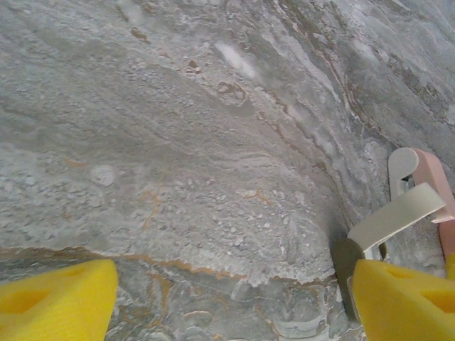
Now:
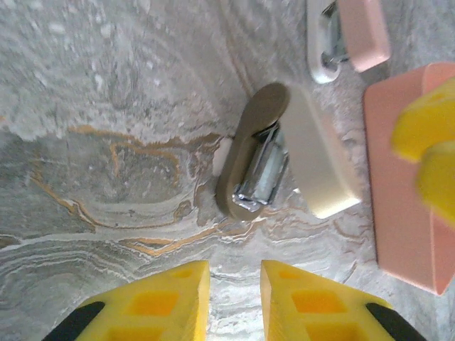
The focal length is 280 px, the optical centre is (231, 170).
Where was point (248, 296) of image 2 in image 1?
out of view
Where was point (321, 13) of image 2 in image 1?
[401, 179]
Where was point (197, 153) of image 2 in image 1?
[328, 287]
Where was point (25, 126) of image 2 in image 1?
[254, 278]
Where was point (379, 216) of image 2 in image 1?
out of view
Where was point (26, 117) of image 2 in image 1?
[254, 273]
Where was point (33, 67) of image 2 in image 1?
[258, 247]
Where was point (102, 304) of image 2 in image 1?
on the gripper
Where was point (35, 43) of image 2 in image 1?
[259, 234]
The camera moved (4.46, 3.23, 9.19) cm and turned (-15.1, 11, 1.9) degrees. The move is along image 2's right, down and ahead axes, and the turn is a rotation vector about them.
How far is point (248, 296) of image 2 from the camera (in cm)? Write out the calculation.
Same point in image 1: out of view, so can't triangulate
Estimated depth ≈ 14.5 cm
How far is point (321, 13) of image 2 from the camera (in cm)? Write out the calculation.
Same point in image 1: (401, 179)
Lens distortion: small
Corrected for the turn = (401, 179) rotated by (15.1, -11, -1.9) degrees = (337, 102)
Disparity in y = 102 − 13 = 89 px
Pixels from centre = 102 − 170 = -68 px
Depth = (focal length × move down − pixels from centre × move ahead) / disparity = (280 × 3.23 − (-68) × 9.19) / 89 = (904.4 − (-624.92)) / 89 = 1529.32 / 89 = 17.2 cm
